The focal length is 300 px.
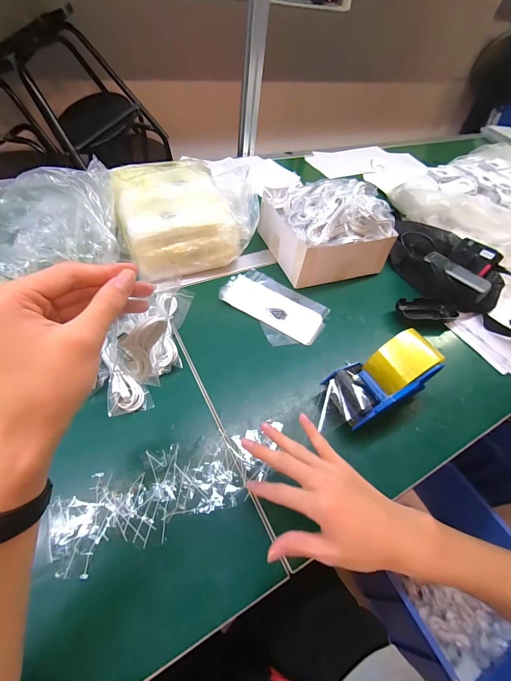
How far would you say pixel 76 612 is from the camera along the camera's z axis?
10.79 inches

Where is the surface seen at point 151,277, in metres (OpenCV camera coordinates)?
(-0.185, -0.111, 0.527)

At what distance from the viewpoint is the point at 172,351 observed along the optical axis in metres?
0.42

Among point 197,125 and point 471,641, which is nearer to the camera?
point 471,641

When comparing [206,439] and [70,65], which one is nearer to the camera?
[206,439]

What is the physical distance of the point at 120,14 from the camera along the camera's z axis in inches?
43.09

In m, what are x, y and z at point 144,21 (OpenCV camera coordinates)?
(-0.424, -1.220, 1.140)

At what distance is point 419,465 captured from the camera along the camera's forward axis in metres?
0.40

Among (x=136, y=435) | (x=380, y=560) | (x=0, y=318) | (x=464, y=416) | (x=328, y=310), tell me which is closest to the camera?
(x=0, y=318)

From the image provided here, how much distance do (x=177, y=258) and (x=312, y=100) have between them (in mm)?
2115

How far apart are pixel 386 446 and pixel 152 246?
0.47 meters

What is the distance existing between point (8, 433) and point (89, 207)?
1.302ft

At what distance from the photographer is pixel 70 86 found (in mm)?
1166

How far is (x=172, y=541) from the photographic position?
1.041ft

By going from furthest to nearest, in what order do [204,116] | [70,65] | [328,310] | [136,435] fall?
[204,116], [70,65], [328,310], [136,435]

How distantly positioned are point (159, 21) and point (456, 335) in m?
1.56

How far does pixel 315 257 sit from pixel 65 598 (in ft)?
1.77

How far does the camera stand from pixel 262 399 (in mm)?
426

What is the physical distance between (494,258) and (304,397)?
474 millimetres

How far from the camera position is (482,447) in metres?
1.14

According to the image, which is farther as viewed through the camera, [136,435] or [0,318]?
[136,435]

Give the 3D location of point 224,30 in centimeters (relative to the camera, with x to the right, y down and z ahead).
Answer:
(-12.7, -127.8, 122.6)

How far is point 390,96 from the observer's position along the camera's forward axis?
208.6 centimetres
